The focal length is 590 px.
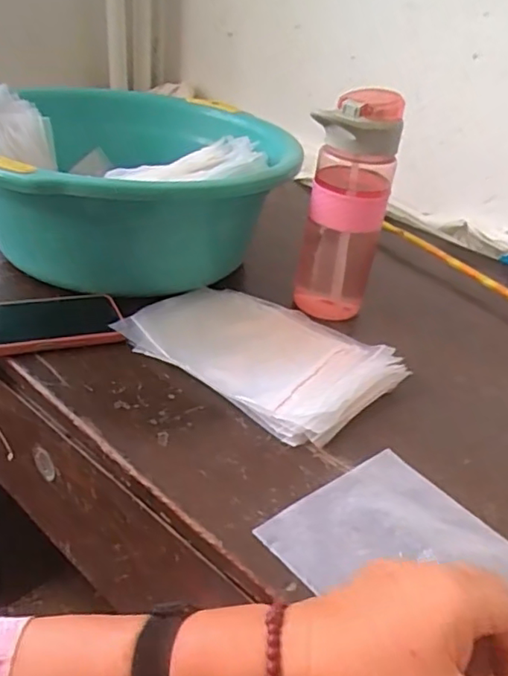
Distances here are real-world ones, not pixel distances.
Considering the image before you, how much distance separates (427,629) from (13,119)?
60.4cm

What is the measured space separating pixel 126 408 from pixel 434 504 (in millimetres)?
240

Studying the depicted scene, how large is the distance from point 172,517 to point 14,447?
8.16 inches

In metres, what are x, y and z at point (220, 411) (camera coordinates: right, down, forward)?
(-0.027, 0.060, 0.480)

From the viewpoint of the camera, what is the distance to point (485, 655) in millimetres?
318

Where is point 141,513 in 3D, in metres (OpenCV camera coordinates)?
(-0.080, 0.124, 0.417)

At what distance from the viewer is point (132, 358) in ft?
1.693

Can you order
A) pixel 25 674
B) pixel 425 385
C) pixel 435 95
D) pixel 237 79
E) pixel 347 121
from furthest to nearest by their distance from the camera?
pixel 237 79
pixel 435 95
pixel 425 385
pixel 347 121
pixel 25 674

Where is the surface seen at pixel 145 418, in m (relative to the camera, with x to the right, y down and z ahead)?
(-0.084, 0.062, 0.458)

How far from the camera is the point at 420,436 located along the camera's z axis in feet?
1.627

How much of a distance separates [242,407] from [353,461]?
0.315ft

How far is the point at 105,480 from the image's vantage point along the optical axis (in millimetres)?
435

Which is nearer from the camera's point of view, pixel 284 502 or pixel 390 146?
pixel 284 502

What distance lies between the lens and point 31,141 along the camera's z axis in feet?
2.093

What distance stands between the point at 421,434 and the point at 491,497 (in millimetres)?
77

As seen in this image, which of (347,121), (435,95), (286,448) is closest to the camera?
(286,448)

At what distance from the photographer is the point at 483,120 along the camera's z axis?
82.9 centimetres

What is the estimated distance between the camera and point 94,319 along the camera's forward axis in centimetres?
58.3

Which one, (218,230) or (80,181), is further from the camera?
(218,230)

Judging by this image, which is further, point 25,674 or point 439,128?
point 439,128

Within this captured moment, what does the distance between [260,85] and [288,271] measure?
1.920ft

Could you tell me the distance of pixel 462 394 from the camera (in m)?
0.559

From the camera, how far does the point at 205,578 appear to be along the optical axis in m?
0.398
